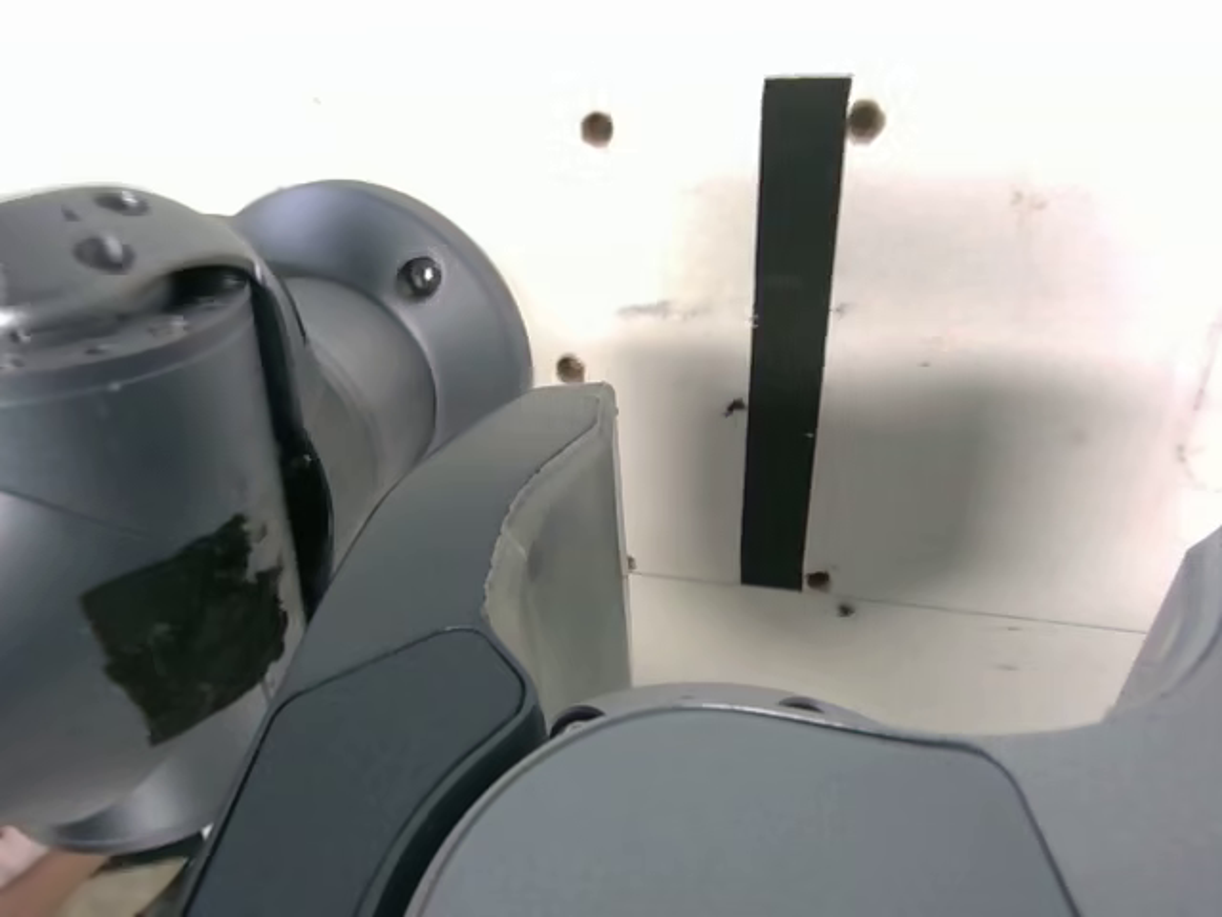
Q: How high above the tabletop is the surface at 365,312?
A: It's 3.0 cm up.
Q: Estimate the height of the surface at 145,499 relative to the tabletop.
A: Its height is 12.0 cm.
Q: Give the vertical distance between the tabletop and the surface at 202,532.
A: It's 11.4 cm up.
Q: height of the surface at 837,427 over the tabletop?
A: Its height is 0.0 cm.
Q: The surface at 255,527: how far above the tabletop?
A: Its height is 10.5 cm.
